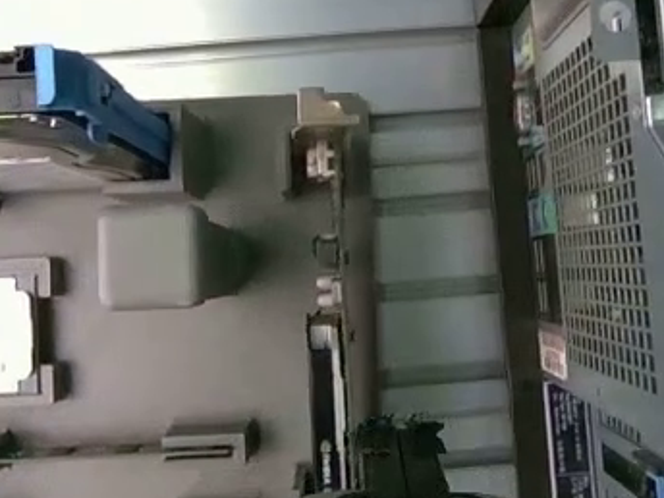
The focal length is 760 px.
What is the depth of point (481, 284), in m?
0.352
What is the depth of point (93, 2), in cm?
36.0
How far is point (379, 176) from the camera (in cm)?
35.7
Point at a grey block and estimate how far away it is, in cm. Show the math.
Position in the image: (163, 259)
Edge pixels: (171, 205), (171, 307)
Span in pixels = 307 − 205 = 102 px
Actual span ≈ 2.8 cm
Depth = focal length × actual span / span in pixels = 760 × 2.8 / 102 = 20.9 cm
